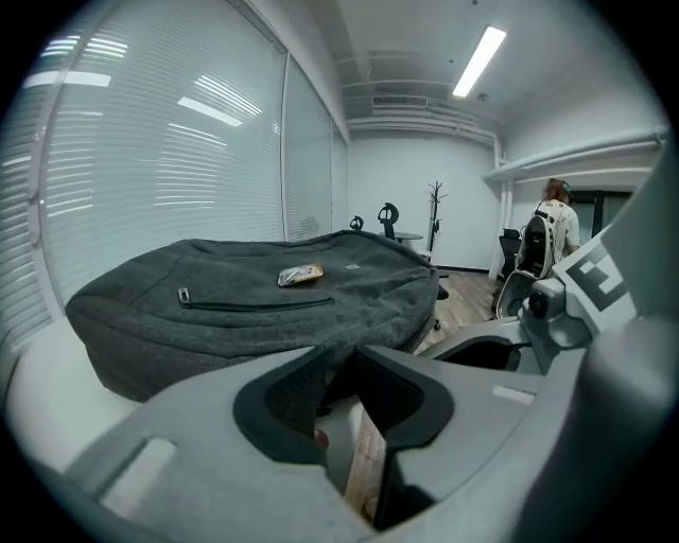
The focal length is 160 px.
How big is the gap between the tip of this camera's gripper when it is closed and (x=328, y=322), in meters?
0.03

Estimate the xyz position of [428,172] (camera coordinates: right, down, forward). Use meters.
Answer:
(1.725, -1.851, 2.532)

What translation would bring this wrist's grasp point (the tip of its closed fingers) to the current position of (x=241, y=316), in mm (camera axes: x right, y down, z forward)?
(-104, -6, 33)

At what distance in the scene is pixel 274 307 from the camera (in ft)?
0.56

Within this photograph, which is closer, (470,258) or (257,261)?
(257,261)

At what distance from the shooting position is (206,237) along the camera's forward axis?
52.3 centimetres

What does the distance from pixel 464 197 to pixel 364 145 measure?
2.20m

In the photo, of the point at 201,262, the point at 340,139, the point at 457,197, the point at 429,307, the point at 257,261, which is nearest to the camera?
the point at 429,307

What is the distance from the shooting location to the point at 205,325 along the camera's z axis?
4.42 inches

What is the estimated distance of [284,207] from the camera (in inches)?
39.77

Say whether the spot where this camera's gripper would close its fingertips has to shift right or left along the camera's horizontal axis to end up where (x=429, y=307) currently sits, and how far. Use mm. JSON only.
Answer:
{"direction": "right", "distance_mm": 78}

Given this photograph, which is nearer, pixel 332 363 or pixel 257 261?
pixel 332 363

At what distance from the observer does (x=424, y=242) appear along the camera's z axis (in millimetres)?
2911

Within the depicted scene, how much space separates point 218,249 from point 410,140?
362.7cm

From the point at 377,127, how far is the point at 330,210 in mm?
2051

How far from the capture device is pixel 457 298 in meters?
1.84

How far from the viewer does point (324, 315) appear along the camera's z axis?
0.514 ft

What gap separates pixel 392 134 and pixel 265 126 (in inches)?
113.93

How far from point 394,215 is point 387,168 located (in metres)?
2.10

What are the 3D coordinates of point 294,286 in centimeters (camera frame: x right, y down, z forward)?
(-6.4, 2.6, 23.3)

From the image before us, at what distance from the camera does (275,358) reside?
7.7cm

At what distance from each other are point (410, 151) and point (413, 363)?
359.7cm

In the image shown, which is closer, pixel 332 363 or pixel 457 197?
pixel 332 363

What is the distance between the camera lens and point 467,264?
2815mm

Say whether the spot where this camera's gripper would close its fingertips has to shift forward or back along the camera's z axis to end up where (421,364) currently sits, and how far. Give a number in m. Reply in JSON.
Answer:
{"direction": "back", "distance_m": 0.045}

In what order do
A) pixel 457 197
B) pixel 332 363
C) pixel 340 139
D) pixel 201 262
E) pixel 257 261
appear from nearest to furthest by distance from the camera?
1. pixel 332 363
2. pixel 201 262
3. pixel 257 261
4. pixel 340 139
5. pixel 457 197

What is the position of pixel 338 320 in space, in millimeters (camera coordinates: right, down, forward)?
(1, 45, 137)
